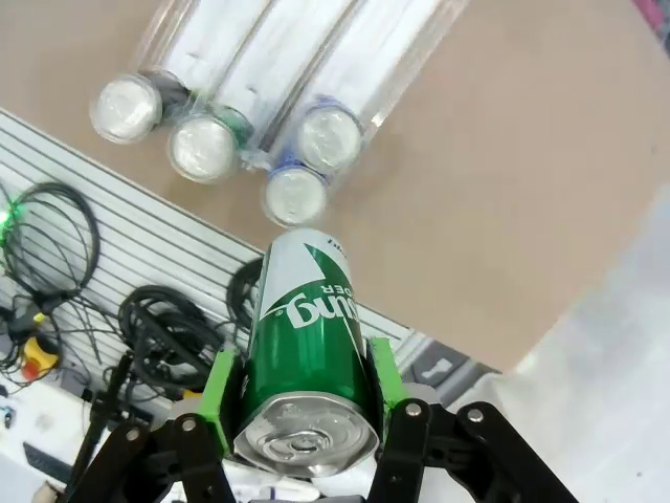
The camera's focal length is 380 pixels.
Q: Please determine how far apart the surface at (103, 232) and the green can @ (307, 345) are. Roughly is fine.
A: 617mm.
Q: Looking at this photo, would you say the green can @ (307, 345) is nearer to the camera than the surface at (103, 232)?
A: Yes.
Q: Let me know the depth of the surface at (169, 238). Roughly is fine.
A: 600mm.
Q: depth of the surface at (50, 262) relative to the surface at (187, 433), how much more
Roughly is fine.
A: 505mm.
